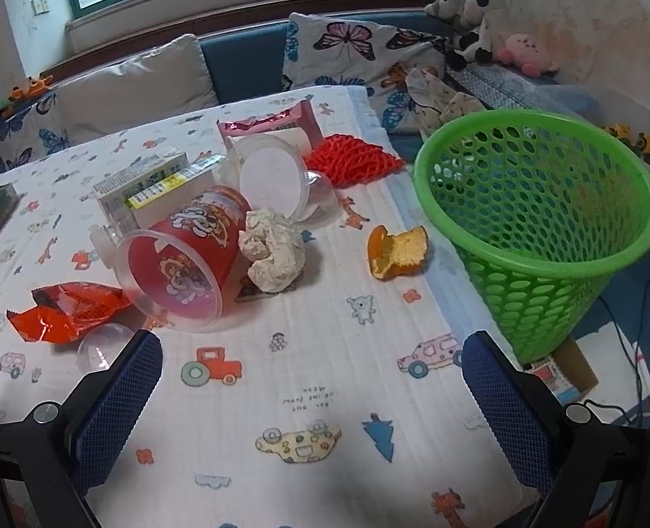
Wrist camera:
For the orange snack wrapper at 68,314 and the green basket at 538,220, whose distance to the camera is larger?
green basket
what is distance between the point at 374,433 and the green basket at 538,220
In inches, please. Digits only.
16.7
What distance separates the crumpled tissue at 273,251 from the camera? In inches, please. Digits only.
10.9
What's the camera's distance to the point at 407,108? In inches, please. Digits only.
43.2
